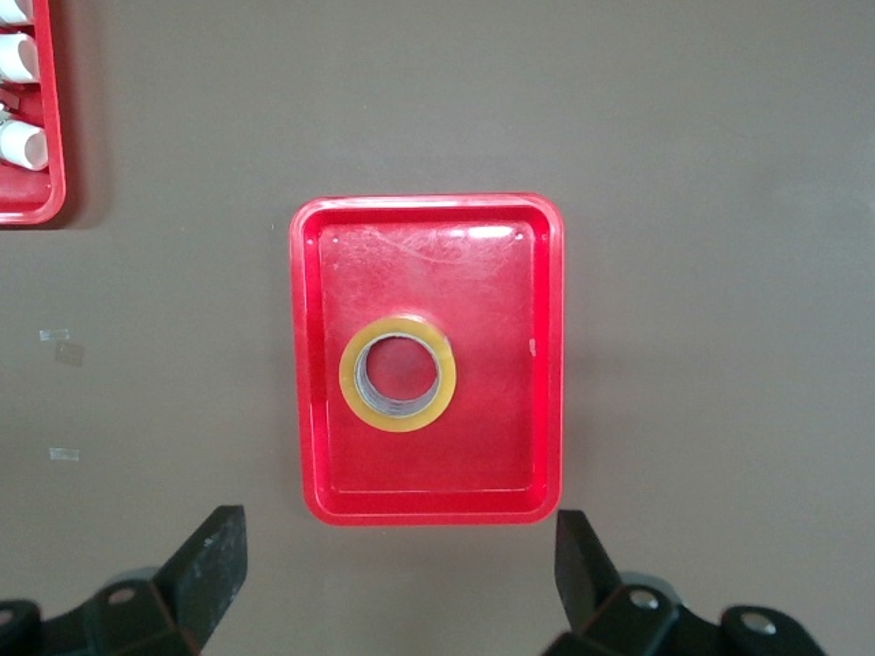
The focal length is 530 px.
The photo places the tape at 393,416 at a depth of 51.0 cm.
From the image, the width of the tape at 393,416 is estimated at 11.1 cm.
